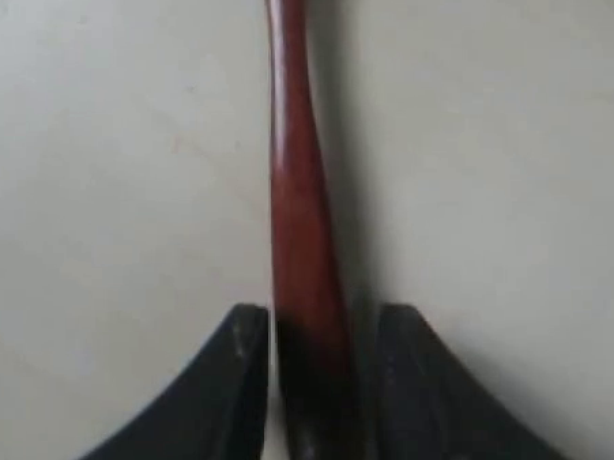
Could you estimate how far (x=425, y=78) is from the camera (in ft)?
0.456

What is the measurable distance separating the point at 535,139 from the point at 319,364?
0.064 meters

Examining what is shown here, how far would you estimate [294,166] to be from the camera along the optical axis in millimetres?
128

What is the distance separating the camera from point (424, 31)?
140 mm

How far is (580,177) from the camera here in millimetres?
136

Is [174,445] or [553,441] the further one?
[553,441]

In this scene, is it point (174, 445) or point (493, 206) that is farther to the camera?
point (493, 206)

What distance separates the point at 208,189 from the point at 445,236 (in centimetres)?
5.0

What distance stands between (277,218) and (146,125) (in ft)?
0.122

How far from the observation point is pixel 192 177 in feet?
0.461

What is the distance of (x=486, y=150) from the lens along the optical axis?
137 mm

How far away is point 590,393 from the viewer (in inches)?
5.23

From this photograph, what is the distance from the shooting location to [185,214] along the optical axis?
0.140m

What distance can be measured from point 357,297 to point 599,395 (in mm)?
50

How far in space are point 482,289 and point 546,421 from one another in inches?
1.08

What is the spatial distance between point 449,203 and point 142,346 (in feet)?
0.225

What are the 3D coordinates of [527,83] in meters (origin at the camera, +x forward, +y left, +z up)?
(0.138, -0.046, 0.031)

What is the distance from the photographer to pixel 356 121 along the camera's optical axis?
0.139m

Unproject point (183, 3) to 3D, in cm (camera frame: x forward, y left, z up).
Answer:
(14.3, 2.7, 4.9)

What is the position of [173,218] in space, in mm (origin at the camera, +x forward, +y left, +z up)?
(140, 28, 2)
